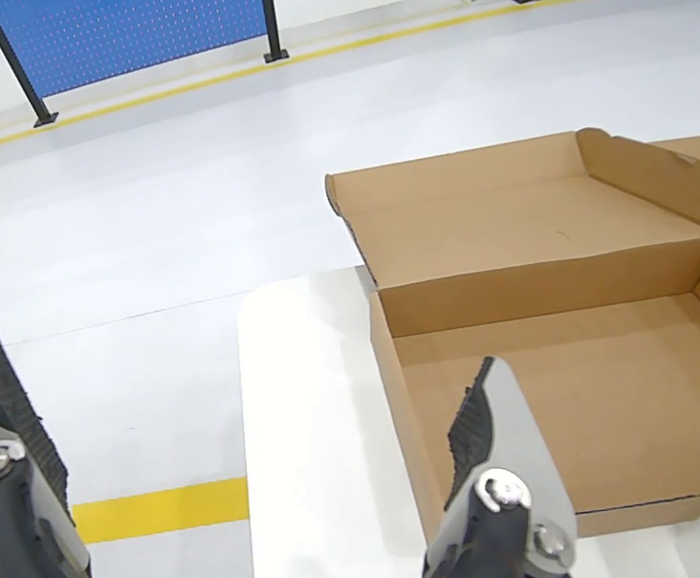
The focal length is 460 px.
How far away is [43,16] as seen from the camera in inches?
83.65

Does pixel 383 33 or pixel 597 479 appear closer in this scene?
pixel 597 479

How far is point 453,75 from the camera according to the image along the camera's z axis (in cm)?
226.4

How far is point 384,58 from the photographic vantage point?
8.117ft

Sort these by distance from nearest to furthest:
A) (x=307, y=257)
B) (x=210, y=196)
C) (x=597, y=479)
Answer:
(x=597, y=479), (x=307, y=257), (x=210, y=196)

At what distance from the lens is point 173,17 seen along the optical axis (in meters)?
2.333

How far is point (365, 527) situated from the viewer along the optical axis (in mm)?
344

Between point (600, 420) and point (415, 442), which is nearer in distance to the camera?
point (415, 442)

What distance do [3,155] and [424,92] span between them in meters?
2.184

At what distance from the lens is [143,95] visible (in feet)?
8.333

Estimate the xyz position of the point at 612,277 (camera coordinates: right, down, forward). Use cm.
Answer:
(24.5, -0.9, 49.5)

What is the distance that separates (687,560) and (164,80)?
293.3cm

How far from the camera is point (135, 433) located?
1.080 m

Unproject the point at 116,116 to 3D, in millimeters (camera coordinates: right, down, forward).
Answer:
(-1261, -964, 2384)

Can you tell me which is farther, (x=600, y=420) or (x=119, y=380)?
(x=119, y=380)

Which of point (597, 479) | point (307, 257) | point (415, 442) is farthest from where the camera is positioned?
point (307, 257)

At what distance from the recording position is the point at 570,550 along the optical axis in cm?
9.4

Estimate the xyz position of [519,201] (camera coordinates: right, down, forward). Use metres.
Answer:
(0.184, -0.095, 0.571)

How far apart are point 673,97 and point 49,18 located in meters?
2.780

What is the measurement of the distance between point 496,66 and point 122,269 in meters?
1.847

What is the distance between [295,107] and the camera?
2.201 m

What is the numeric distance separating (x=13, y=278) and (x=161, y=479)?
1080mm

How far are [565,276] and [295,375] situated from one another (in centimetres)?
27.0
